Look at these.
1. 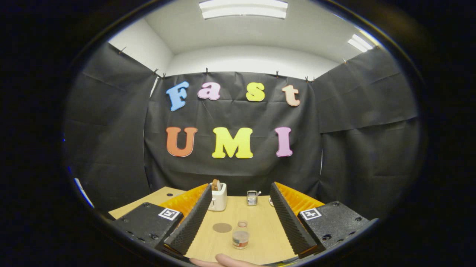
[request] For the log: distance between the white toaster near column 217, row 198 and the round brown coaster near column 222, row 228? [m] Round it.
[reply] 0.22 metres
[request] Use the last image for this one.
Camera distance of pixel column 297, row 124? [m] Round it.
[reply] 1.08 metres
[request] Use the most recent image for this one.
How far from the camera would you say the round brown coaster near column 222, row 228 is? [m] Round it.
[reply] 0.46 metres
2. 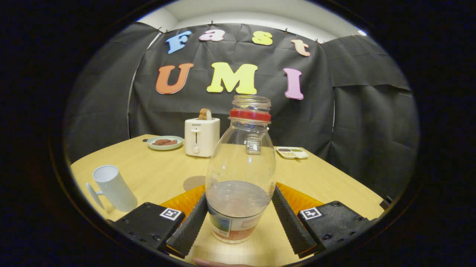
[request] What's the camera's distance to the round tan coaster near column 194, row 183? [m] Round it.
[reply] 0.30 metres
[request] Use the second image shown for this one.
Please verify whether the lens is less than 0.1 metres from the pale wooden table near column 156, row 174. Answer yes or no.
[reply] No
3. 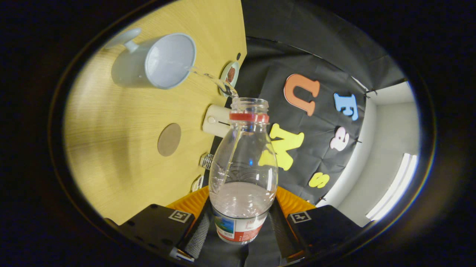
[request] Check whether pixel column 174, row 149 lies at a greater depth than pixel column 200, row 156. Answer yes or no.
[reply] No
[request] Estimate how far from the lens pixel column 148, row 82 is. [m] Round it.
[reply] 0.09 metres
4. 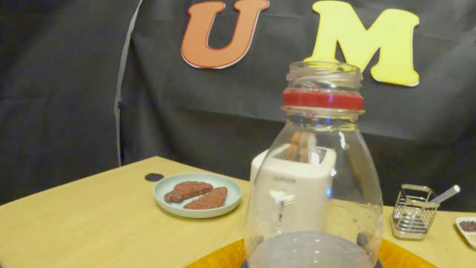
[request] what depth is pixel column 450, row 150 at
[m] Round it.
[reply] 0.48 metres
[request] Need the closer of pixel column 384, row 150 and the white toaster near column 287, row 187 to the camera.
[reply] The white toaster near column 287, row 187
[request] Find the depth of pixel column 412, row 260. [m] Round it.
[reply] 0.08 metres
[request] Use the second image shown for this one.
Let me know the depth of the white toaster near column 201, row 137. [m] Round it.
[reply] 0.46 metres
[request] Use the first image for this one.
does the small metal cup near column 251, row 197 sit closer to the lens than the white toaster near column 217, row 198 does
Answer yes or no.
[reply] No
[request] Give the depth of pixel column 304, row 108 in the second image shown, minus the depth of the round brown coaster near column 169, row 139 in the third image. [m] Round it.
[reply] 0.49 metres
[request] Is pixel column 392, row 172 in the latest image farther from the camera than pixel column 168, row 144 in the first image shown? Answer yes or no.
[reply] No
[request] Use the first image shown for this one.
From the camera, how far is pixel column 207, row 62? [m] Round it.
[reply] 1.29 metres
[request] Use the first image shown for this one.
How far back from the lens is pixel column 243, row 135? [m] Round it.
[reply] 1.06 metres
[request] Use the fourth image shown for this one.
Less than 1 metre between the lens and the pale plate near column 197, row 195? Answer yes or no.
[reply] Yes
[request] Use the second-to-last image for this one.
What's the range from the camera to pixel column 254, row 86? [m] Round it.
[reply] 0.76 metres
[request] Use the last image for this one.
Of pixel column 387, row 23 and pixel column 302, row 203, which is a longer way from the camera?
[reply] Pixel column 387, row 23
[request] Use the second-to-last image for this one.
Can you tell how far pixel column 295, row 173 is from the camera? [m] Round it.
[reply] 0.95 metres
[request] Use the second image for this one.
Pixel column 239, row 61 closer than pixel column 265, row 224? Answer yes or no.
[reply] No
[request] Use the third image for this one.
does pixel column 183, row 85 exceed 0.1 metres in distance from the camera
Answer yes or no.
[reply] Yes
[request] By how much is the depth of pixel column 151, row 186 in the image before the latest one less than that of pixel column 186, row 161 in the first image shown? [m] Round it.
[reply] 0.75 metres
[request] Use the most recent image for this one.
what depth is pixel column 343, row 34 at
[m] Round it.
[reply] 0.61 metres
